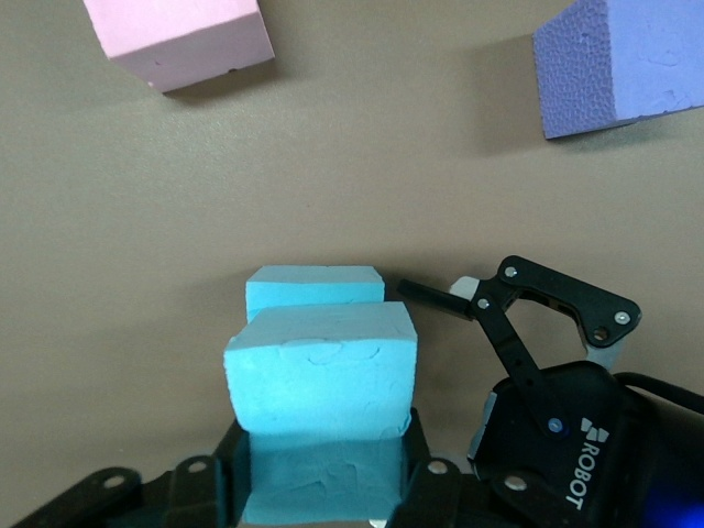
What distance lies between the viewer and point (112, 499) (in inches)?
3.92

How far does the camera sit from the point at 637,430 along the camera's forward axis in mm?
153

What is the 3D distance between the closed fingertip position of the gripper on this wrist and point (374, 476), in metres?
0.03

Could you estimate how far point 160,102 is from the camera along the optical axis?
0.22m

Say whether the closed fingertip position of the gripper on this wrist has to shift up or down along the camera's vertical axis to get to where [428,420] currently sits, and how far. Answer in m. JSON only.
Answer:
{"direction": "down", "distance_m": 0.034}

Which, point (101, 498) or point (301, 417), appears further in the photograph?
point (301, 417)

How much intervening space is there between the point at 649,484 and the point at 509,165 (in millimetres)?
170

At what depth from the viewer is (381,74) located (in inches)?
9.10

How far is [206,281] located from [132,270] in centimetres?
4.0

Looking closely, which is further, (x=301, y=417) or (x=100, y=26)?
(x=100, y=26)

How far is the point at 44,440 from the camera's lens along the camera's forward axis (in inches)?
9.61

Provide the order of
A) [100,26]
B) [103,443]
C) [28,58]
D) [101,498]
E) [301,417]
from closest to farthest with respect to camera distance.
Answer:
[101,498] < [301,417] < [100,26] < [28,58] < [103,443]

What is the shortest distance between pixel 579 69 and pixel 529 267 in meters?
0.10

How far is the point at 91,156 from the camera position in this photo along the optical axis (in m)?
0.22

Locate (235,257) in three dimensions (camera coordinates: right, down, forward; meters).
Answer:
(-0.067, -0.006, 0.239)

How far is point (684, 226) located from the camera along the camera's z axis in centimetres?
26.5

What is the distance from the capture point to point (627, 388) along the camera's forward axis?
0.17m

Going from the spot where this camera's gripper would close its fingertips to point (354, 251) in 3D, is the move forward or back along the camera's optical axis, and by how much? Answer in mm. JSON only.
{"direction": "forward", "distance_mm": 81}

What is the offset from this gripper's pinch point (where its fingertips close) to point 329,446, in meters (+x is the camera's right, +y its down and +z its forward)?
(0.002, -0.004, -0.026)

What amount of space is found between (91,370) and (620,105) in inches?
11.95

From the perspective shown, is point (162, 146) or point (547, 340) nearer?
point (162, 146)

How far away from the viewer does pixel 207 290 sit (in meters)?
0.24

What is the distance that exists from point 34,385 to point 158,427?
7.2cm

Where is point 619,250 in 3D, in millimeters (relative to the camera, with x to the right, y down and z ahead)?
(164, -11, 263)

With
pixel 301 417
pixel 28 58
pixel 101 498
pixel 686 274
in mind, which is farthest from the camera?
pixel 686 274

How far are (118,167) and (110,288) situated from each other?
0.07 meters

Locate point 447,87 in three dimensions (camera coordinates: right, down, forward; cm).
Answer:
(5.1, -10.1, 23.6)
